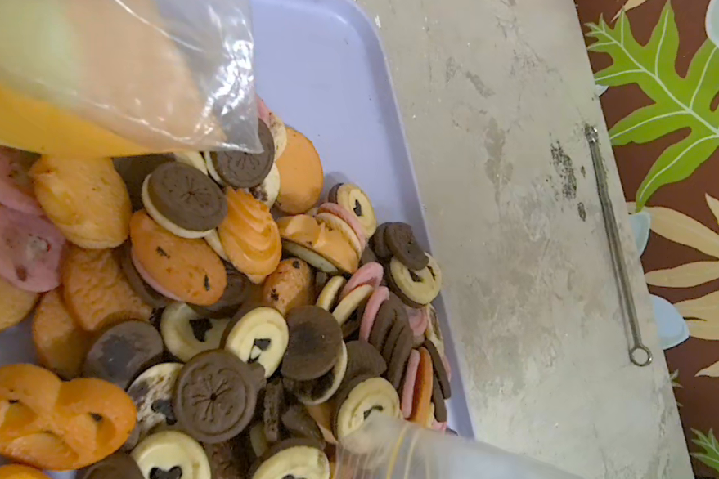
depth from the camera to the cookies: 19.7 cm.
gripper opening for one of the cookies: 2.9 cm.
